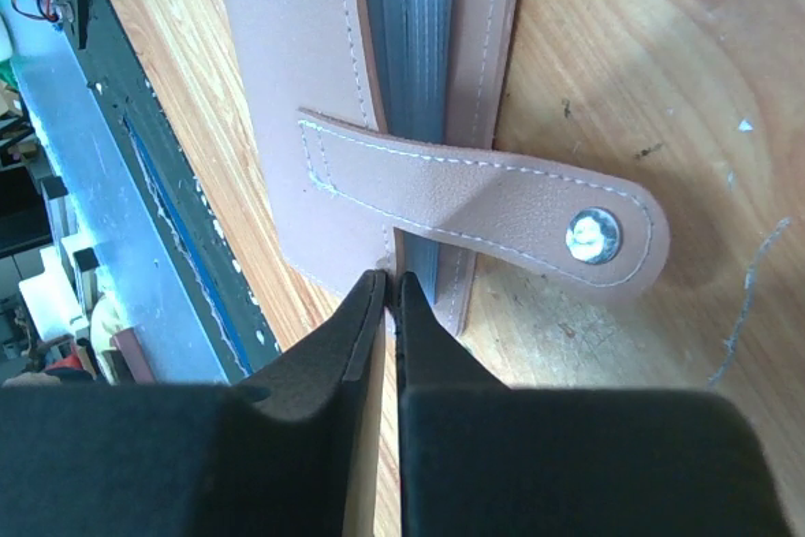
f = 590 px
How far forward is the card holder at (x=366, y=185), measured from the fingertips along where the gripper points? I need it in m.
0.005 m.
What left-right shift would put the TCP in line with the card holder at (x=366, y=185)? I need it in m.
Left: 0.005 m.
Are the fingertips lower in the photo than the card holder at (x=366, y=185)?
Yes.
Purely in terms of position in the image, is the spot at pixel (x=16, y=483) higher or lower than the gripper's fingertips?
Lower.
